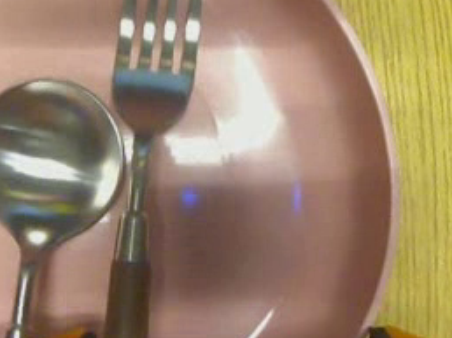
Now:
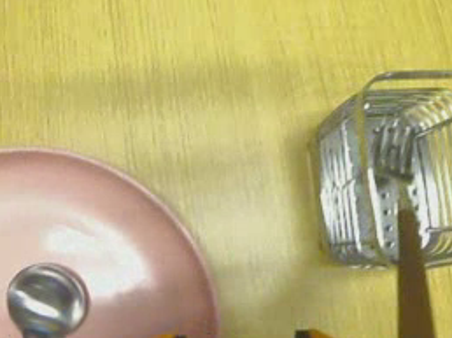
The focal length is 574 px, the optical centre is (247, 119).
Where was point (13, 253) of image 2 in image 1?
[11, 50]
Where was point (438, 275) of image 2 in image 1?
out of view
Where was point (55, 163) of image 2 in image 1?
out of view
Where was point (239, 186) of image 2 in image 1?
out of view
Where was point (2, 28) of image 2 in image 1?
out of view
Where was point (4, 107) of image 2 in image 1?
out of view
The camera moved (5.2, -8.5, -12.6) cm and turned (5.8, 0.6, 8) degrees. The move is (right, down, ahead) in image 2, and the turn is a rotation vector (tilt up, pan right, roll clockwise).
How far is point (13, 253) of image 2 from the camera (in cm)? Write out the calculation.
In image 1: (11, 50)
Lens distortion: too large to triangulate
Depth by eye ≈ 28.7 cm
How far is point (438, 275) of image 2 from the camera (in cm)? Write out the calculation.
In image 1: out of view, so can't triangulate
Depth by eye ≈ 32.6 cm
